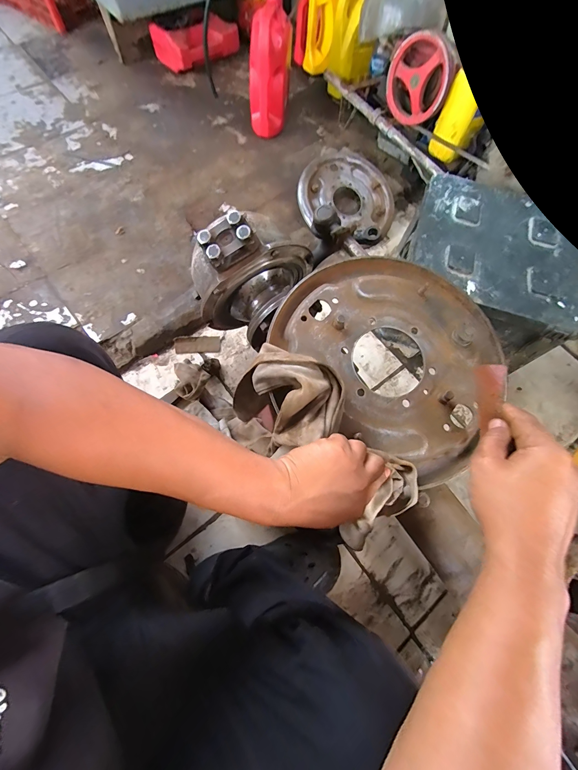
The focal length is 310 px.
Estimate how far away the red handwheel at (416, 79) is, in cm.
85.0
